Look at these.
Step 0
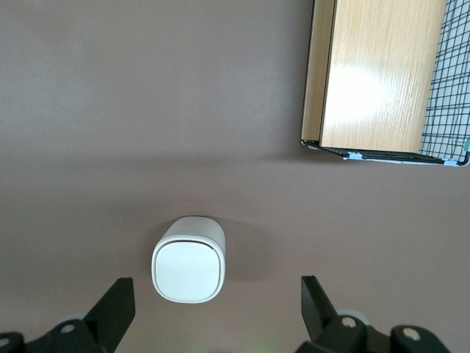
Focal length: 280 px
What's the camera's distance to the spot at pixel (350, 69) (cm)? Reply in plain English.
About 41.6 cm from the camera.
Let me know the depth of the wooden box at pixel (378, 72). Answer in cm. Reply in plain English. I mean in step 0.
Maybe 41.7 cm.
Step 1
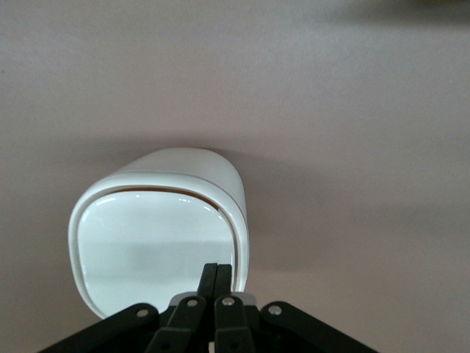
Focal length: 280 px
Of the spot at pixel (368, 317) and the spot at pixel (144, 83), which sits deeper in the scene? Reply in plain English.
The spot at pixel (368, 317), by depth.
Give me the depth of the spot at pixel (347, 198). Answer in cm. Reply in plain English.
Depth: 31.3 cm.
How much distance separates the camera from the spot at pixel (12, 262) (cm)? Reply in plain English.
35.2 cm from the camera.
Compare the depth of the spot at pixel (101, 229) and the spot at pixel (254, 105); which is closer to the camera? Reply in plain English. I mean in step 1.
It looks like the spot at pixel (101, 229) is nearer.
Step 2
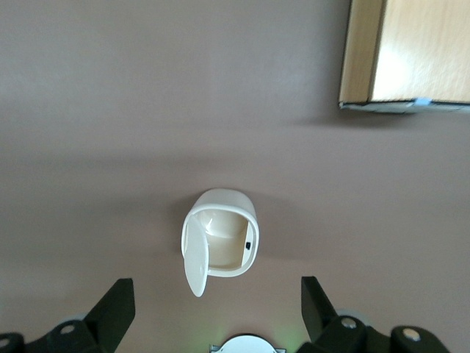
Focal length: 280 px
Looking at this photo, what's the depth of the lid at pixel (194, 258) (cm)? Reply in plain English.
Roughly 47.9 cm from the viewpoint.
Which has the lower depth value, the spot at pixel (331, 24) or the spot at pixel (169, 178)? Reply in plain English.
Pretty sure it's the spot at pixel (331, 24).
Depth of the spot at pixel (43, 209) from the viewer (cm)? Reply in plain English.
62.2 cm or so.
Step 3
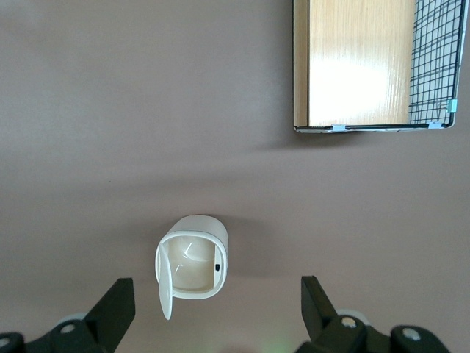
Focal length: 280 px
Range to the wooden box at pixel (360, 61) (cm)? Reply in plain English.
Roughly 42.8 cm.
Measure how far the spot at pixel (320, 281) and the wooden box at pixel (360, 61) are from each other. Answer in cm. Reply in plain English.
About 47.3 cm apart.
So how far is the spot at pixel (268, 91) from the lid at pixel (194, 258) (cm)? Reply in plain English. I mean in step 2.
About 33.7 cm apart.
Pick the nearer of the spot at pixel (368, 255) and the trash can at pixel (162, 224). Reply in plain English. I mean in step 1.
Going with the trash can at pixel (162, 224).
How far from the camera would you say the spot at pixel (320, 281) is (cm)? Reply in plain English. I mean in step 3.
Maybe 65.0 cm.
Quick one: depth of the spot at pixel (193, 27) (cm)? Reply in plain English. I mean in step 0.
Close to 54.8 cm.
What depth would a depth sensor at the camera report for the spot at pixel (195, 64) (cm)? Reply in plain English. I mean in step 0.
Roughly 56.1 cm from the viewpoint.
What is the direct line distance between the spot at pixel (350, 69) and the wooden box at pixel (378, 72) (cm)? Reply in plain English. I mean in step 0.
That's roughly 4.2 cm.
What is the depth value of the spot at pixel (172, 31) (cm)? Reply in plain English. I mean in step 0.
About 55.0 cm from the camera.
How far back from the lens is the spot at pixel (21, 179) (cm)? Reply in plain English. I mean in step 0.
Close to 61.0 cm.
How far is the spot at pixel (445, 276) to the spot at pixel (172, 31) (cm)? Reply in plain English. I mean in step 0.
Around 80.1 cm, point to point.
